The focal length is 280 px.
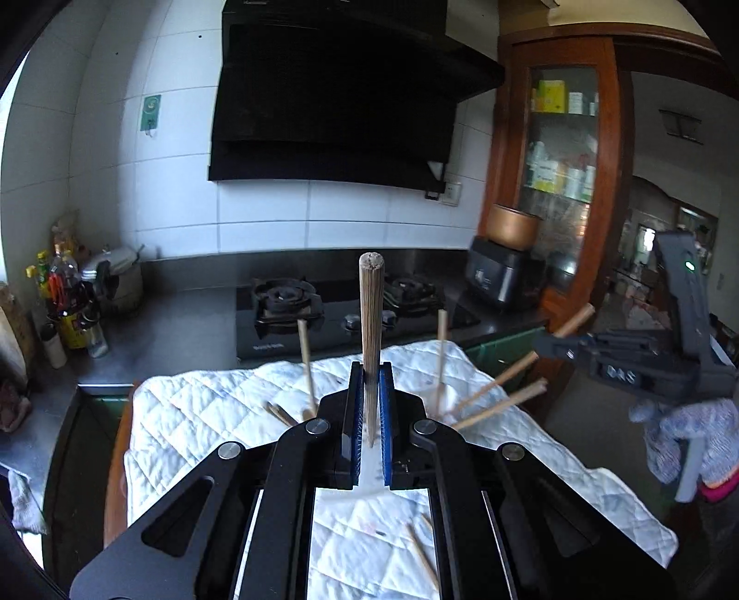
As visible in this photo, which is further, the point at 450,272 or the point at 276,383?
the point at 450,272

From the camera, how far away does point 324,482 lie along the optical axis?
0.219 feet

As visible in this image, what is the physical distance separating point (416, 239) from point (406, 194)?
0.216 meters

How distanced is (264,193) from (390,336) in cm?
65.4

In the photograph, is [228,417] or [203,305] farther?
[203,305]

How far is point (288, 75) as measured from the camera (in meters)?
0.667

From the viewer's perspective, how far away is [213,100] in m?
0.676

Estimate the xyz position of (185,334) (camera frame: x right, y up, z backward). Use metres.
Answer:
(-0.505, -0.096, -0.646)

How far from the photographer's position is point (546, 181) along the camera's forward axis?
1.031 metres

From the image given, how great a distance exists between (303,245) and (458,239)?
75.9 cm

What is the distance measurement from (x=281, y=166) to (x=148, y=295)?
2.179 feet

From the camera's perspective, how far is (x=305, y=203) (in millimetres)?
984

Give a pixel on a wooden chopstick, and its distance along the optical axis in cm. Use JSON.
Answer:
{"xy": [371, 323], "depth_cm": 10.3}

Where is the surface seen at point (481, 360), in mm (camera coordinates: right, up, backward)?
(366, -208, -894)

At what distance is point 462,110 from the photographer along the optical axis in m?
1.053

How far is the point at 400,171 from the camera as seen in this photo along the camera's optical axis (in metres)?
1.010

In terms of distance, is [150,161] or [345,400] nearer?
[345,400]

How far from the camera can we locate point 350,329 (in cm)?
78.8
